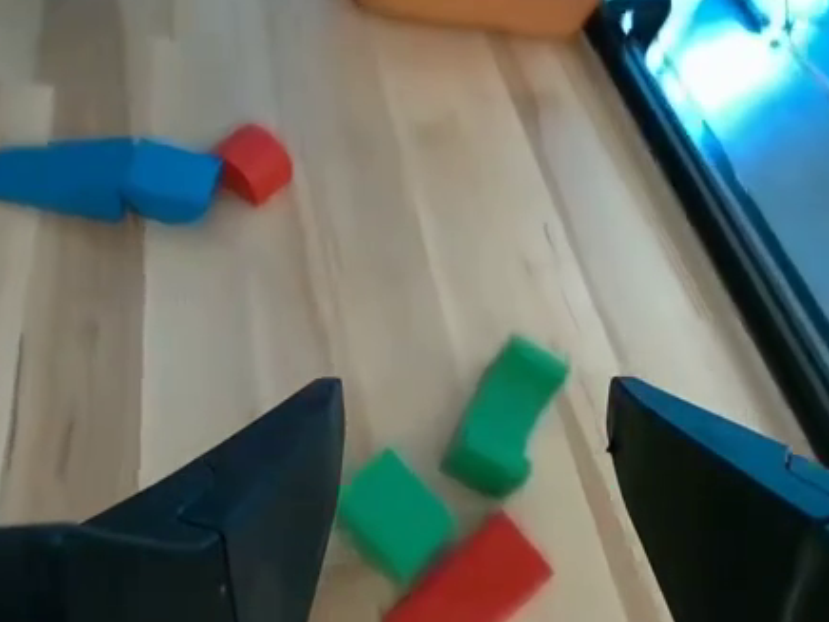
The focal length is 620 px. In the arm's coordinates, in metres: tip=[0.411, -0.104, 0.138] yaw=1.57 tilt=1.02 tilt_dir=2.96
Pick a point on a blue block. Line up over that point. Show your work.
Blue block: pixel (173, 174)
Going straight down, the gripper lands at: (343, 580)
Gap right in the picture ≈ -0.093 m
Gap up in the picture ≈ 0.157 m
Picture right, in the arm's axes = (cos(yaw), sin(yaw)) = (cos(1.57), sin(1.57)) = (0.001, 1.000)
Picture up, in the arm's axes = (-sin(yaw), cos(yaw)) = (-1.000, 0.001)
Move = gap right × picture right + gap up × picture up = -0.093 × (0.001, 1.000) + 0.157 × (-1.000, 0.001) = (-0.157, -0.093) m
New position = tip + move = (0.411, -0.104) + (-0.157, -0.093) = (0.254, -0.197) m
Distance to move = √((-0.157)² + (-0.093)²) = 0.182 m
Lined up already (within 0.02 m)? 0.182 ≥ 0.02, so no
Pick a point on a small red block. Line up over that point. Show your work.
Small red block: pixel (257, 170)
Going straight down, the gripper lands at: (343, 580)
Gap right in the picture ≈ -0.059 m
Gap up in the picture ≈ 0.174 m
Picture right, in the arm's axes = (cos(yaw), sin(yaw)) = (cos(1.57), sin(1.57)) = (0.001, 1.000)
Picture up, in the arm's axes = (-sin(yaw), cos(yaw)) = (-1.000, 0.001)
Move = gap right × picture right + gap up × picture up = -0.059 × (0.001, 1.000) + 0.174 × (-1.000, 0.001) = (-0.174, -0.059) m
New position = tip + move = (0.411, -0.104) + (-0.174, -0.059) = (0.237, -0.163) m
Distance to move = √((-0.174)² + (-0.059)²) = 0.184 m
Lined up already (within 0.02 m)? 0.184 ≥ 0.02, so no
